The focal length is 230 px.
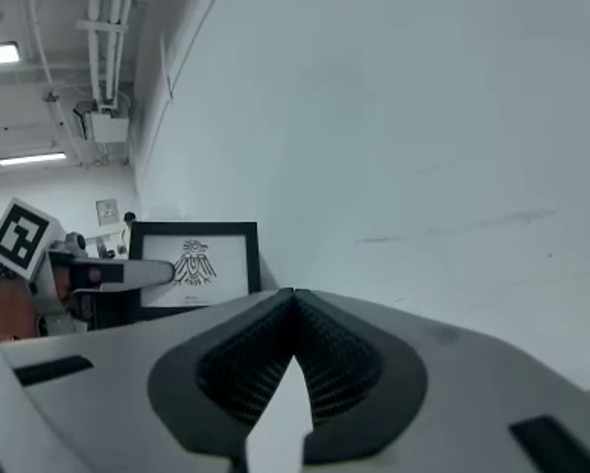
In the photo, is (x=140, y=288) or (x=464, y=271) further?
(x=464, y=271)

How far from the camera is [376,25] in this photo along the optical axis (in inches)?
11.31

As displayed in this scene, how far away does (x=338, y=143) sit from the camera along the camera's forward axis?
0.438m

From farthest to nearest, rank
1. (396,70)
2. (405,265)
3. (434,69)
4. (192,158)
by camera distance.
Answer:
(192,158) > (405,265) > (396,70) > (434,69)

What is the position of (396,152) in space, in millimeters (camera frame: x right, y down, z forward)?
(177, -139, 358)

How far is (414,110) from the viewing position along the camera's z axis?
12.16 inches

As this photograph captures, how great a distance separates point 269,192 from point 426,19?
554mm

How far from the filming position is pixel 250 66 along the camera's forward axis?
22.27 inches

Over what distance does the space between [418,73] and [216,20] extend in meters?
0.865

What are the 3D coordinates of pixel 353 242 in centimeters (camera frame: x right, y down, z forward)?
(12.4, 1.5, 48.6)

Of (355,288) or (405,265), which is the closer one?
(405,265)

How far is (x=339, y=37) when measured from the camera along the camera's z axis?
34.5 centimetres

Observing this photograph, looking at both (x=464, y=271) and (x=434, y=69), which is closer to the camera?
(x=434, y=69)

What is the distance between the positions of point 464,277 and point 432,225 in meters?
0.102

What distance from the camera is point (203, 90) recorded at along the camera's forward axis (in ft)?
2.723

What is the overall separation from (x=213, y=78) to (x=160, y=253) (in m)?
0.833

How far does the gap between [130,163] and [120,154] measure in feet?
1.014

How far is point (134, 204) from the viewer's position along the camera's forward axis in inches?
169.74

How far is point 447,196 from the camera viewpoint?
1.048ft

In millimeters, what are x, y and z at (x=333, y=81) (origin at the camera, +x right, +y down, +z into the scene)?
(82, -313, 394)

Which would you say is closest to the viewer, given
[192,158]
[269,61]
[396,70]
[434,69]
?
[434,69]

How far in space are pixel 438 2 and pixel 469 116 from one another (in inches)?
7.69

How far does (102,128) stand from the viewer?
2.226 meters
